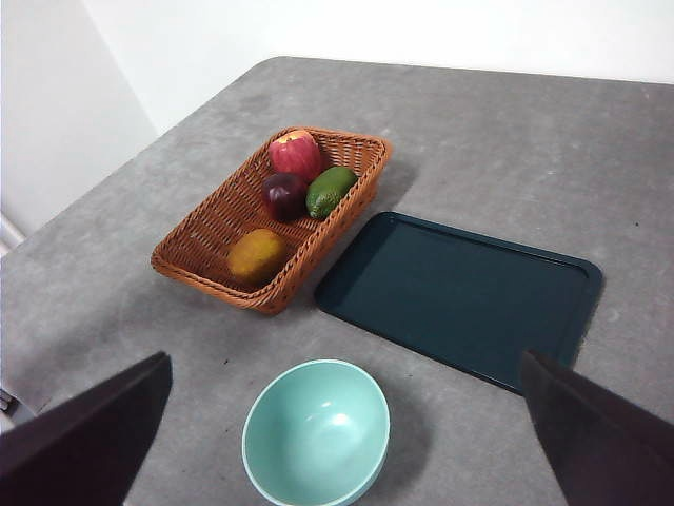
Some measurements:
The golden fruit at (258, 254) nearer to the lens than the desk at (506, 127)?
yes

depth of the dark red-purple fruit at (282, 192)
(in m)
0.592

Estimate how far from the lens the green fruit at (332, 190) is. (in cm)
58.0

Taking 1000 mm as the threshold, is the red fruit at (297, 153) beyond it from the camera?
no

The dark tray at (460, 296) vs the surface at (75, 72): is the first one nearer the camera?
yes

